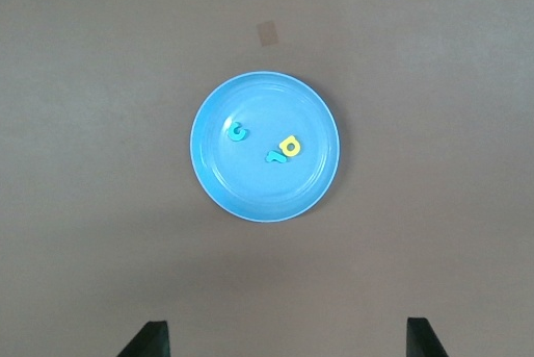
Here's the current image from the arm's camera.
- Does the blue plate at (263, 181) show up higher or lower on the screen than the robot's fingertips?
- Higher.
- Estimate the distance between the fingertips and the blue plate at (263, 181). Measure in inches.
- 15.6 inches.
